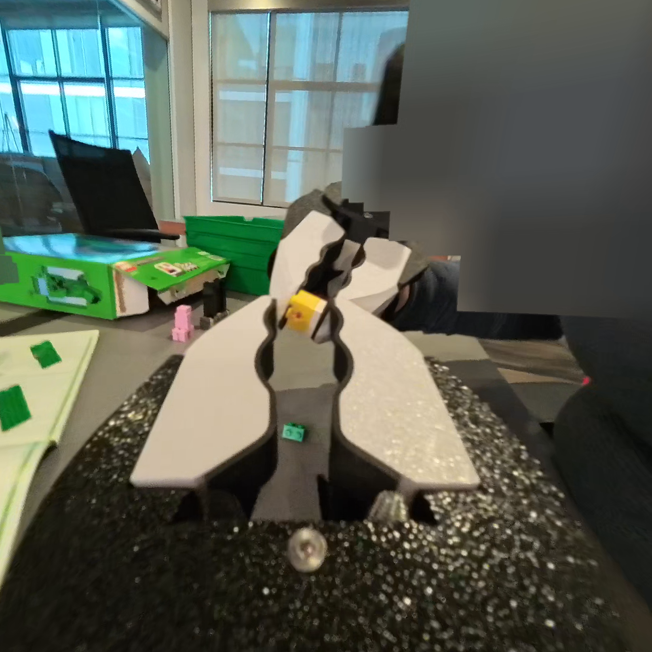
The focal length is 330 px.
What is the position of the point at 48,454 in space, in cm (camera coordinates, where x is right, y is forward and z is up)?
(-18.6, 20.4, -8.6)

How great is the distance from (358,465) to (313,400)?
0.239 meters

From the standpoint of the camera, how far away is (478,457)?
0.230 feet

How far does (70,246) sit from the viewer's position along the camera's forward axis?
0.474 m

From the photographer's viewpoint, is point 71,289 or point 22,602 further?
point 71,289

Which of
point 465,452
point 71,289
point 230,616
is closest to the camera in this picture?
point 230,616

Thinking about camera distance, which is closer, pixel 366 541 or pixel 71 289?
pixel 366 541

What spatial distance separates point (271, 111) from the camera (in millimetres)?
3900

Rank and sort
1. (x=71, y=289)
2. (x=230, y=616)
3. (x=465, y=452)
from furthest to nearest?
(x=71, y=289) → (x=465, y=452) → (x=230, y=616)

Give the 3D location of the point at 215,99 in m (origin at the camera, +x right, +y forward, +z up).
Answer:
(-1.399, 3.925, 2.817)

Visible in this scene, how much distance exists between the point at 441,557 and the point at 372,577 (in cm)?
1.1

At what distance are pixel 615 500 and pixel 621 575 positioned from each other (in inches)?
1.46

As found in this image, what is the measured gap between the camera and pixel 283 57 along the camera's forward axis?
3698 millimetres

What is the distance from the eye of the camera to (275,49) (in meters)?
3.677

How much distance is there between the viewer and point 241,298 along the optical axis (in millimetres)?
580

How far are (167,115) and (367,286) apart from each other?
473.8 cm

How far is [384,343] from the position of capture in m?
0.101

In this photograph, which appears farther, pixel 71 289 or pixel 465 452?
pixel 71 289

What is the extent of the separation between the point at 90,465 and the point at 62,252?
497mm

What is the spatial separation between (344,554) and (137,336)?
1.335 ft

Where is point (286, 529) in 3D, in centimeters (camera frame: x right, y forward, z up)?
(-0.7, 5.2, -3.3)

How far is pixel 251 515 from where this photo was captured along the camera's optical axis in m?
0.183

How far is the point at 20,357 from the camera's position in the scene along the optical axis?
30.2 centimetres
